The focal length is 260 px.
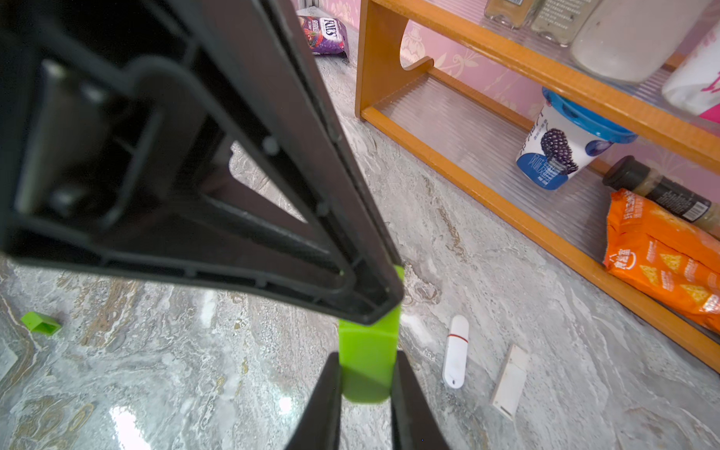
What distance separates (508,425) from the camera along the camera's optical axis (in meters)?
0.22

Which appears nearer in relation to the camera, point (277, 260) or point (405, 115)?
point (277, 260)

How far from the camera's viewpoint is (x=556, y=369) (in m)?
0.24

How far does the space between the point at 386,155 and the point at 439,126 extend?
3.97 inches

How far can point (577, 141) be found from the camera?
26.8 centimetres

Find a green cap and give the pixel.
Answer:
[42, 323]

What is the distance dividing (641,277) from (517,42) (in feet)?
0.79

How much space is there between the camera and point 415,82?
1.455ft

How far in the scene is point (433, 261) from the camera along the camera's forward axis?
288mm

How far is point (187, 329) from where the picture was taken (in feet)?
0.77

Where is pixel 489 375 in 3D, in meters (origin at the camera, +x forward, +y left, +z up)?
(0.234, -0.116, -0.125)

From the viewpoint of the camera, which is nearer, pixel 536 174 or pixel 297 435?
pixel 297 435

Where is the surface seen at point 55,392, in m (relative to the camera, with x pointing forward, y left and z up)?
(0.206, 0.233, -0.119)

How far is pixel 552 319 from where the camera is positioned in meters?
0.26

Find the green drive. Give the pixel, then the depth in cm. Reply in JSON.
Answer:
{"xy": [370, 338], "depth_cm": 8.6}

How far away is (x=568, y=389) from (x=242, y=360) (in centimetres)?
28.8

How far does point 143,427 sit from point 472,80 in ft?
1.97

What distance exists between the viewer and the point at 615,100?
0.19 metres

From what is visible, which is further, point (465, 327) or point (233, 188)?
point (465, 327)
